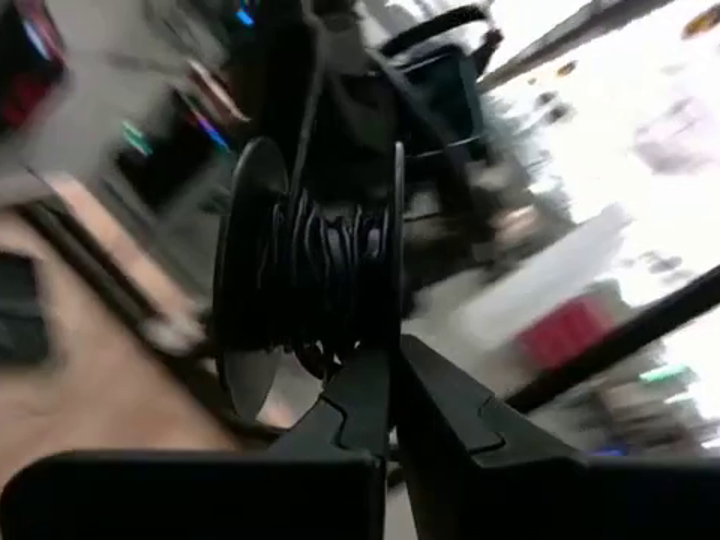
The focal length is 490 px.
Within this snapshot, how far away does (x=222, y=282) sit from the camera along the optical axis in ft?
0.354

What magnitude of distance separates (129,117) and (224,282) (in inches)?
129.70

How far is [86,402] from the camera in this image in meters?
0.639

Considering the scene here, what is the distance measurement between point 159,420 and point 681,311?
75.3 centimetres

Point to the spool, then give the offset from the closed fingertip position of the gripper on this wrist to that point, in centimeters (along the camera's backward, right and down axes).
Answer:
(308,278), offset (-0.2, -1.8, -1.8)

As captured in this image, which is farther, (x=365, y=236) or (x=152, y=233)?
(x=152, y=233)

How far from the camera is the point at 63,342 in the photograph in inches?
26.33

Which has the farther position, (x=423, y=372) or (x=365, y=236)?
(x=365, y=236)

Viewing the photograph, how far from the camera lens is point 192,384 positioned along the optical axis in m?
0.815

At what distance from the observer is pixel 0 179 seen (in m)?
1.791

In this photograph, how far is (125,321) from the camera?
0.788 meters

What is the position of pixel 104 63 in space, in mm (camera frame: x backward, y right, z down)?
(-3106, -1677, -1351)

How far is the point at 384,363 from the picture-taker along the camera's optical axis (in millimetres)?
88

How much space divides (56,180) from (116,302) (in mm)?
261

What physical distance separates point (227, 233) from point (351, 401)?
0.181 feet

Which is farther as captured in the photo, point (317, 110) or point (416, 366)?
point (317, 110)

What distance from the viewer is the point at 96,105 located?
271.7 centimetres

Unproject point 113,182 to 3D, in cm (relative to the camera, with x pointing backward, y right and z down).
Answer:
(-237.8, -123.6, -43.8)
